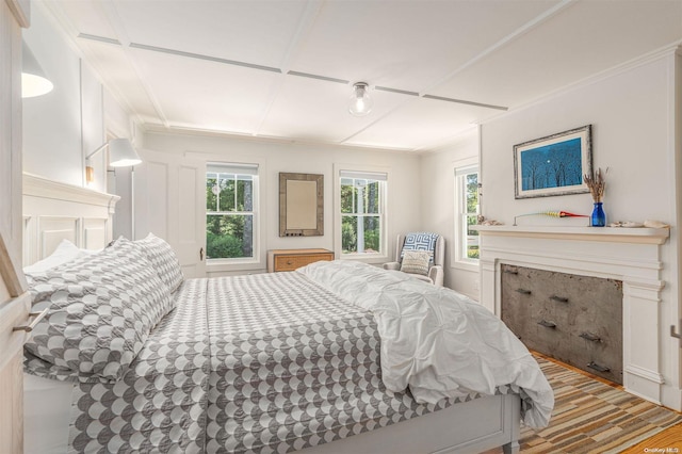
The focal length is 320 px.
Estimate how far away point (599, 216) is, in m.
2.55
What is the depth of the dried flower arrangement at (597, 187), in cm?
257.0
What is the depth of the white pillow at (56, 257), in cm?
162.3
